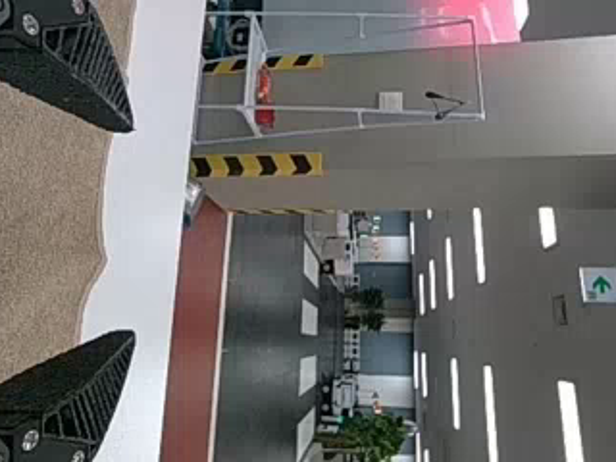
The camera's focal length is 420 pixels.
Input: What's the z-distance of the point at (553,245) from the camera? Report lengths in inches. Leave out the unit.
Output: 148.2
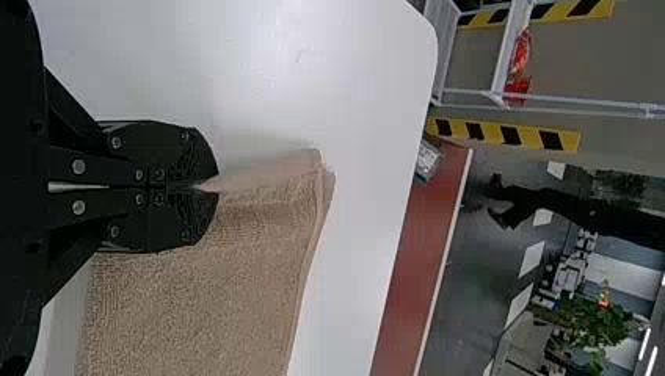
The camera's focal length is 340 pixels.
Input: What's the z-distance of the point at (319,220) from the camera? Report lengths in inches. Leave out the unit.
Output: 11.3
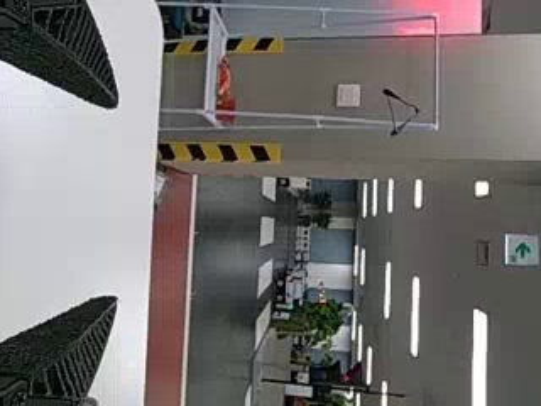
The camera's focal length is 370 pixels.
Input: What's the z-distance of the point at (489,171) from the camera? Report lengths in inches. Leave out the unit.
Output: 85.5
